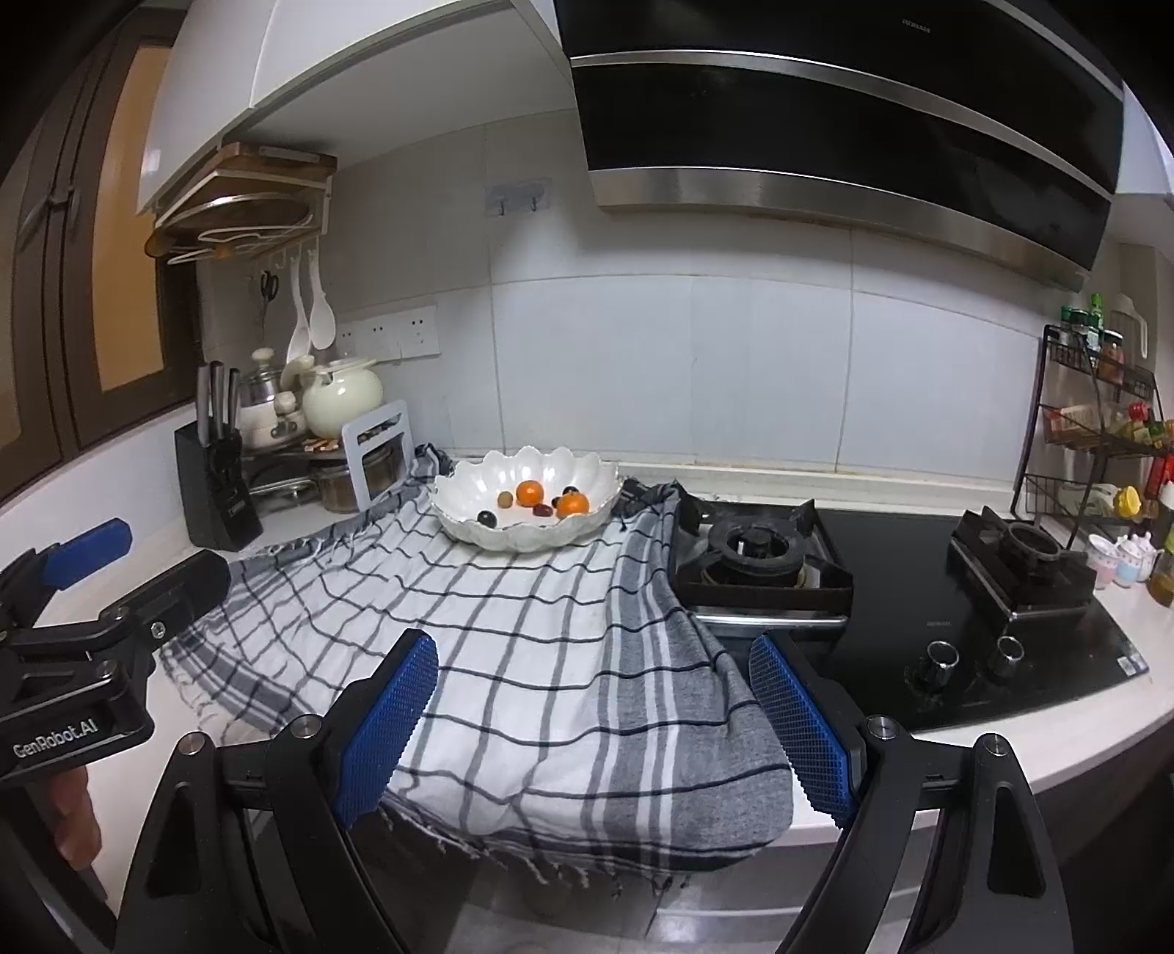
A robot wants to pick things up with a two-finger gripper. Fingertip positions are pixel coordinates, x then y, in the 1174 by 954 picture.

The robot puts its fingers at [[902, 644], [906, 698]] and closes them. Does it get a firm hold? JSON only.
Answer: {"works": false, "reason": "slips"}

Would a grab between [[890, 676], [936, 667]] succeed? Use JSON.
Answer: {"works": false, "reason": "finger_hits_object"}

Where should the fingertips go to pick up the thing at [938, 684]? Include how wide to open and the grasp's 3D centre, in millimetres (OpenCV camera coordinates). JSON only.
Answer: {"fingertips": [[911, 660], [955, 686]], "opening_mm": 60, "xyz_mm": [334, 166, 329]}

